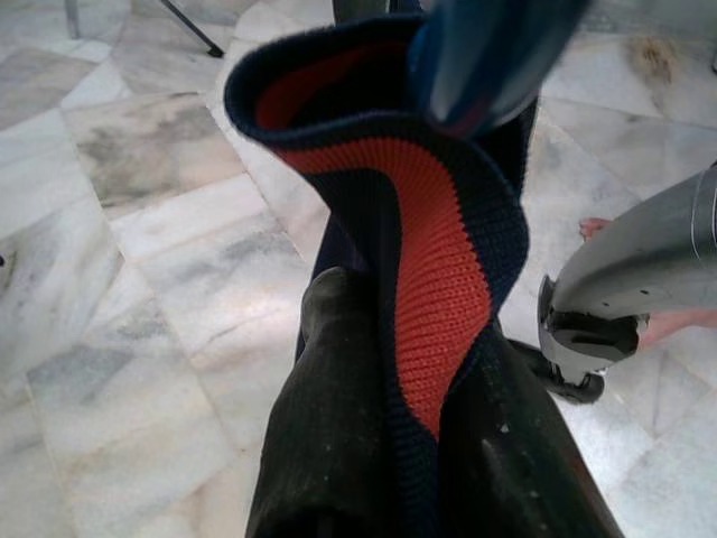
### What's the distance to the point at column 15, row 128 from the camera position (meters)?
1.094 meters

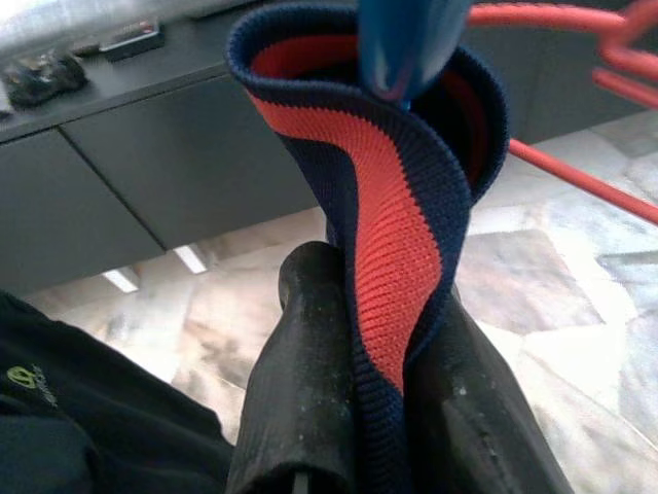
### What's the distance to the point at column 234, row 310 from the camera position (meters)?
1.014 meters

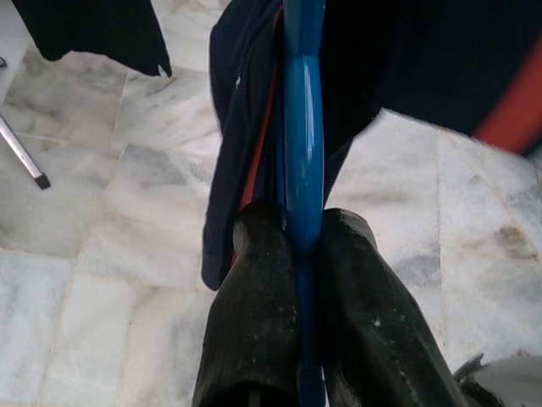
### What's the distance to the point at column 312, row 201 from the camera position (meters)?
0.078 meters

